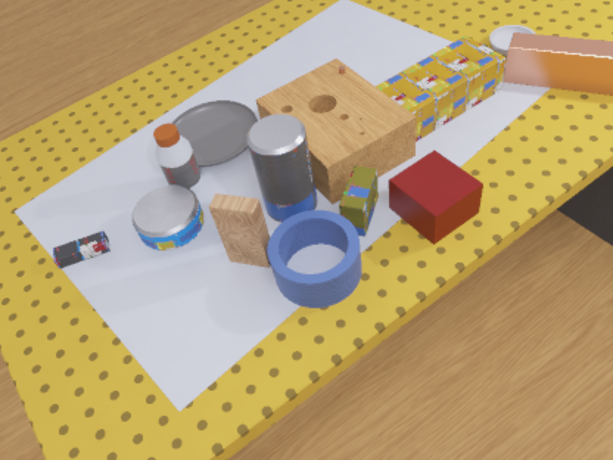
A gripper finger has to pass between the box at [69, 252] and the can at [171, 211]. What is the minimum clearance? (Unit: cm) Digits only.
4.0
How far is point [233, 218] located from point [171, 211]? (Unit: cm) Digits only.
12.4
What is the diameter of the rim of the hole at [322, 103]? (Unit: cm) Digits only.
3.7
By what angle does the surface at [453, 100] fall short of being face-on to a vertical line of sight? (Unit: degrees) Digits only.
90
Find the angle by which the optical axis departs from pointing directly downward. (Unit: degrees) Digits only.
40
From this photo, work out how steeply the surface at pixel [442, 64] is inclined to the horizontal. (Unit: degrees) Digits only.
0
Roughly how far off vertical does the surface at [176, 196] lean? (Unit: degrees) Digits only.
90
